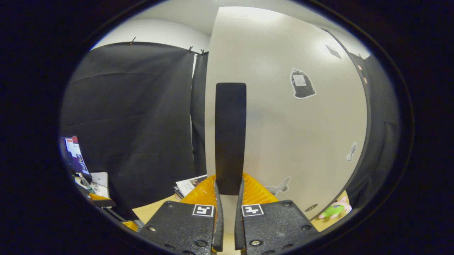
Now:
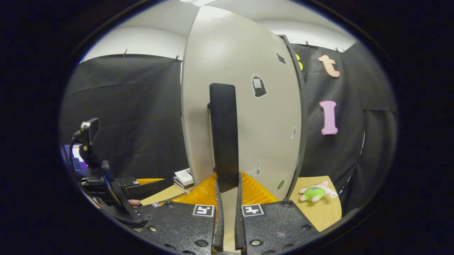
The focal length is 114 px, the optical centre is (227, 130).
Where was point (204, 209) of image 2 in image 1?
on the gripper
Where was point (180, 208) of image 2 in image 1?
on the gripper
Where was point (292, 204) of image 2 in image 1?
on the gripper
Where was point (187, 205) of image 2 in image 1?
on the gripper
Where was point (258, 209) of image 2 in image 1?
on the gripper
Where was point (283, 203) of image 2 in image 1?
on the gripper
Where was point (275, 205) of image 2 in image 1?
on the gripper
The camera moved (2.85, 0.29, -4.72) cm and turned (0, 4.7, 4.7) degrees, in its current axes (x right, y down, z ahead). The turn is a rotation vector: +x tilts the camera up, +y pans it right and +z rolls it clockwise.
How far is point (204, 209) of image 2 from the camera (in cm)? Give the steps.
Match in image 1: it moves with the camera, so can't triangulate
Depth by eye ≈ 5.9 cm
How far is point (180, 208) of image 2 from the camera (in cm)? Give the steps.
Match in image 1: it moves with the camera, so can't triangulate
Depth by eye ≈ 5.7 cm
